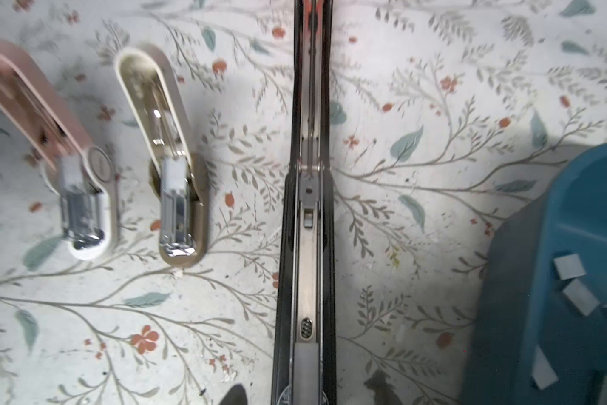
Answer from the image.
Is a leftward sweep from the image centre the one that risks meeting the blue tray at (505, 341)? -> no
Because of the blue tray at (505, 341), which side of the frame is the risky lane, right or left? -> right
